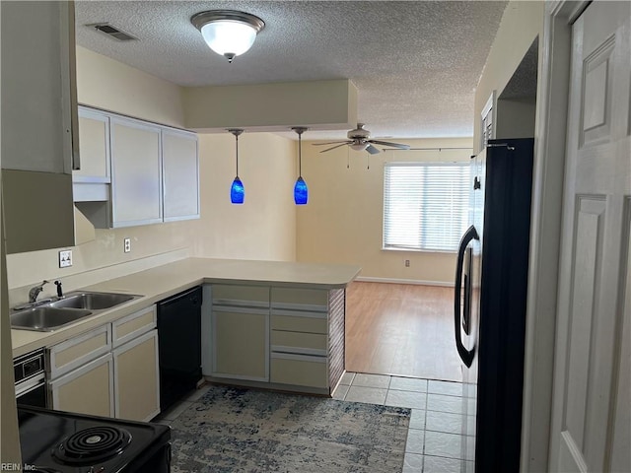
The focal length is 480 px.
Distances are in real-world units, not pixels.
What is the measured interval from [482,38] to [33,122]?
2.53 m

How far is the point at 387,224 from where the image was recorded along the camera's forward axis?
26.8 feet

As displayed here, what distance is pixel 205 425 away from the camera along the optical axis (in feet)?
10.5

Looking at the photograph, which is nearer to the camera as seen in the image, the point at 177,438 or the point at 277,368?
the point at 177,438

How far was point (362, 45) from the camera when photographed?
2775 mm

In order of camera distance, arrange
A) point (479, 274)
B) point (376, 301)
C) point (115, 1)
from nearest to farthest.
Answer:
point (479, 274)
point (115, 1)
point (376, 301)

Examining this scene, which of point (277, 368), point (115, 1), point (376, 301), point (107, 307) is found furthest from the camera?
point (376, 301)

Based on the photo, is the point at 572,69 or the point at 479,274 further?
the point at 479,274

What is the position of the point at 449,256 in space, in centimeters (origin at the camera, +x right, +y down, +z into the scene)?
(223, 34, 793)

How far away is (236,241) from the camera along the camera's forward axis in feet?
18.9

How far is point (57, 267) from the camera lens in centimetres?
304

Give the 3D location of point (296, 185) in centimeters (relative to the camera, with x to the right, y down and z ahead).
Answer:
(-16, -42, 393)

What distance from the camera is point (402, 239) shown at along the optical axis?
8.14 meters

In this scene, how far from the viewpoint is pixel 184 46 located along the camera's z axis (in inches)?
111

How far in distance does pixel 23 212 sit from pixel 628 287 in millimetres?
1009

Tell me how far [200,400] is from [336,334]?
1163mm

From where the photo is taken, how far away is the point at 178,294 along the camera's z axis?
3.41 m

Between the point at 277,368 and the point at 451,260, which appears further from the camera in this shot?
the point at 451,260

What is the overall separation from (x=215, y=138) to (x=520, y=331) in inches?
165

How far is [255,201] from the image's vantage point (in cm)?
636

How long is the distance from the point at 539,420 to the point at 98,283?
9.84 ft

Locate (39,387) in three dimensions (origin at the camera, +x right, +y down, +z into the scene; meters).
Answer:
(-1.31, 0.72, 2.26)

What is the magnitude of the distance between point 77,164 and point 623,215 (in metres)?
0.99
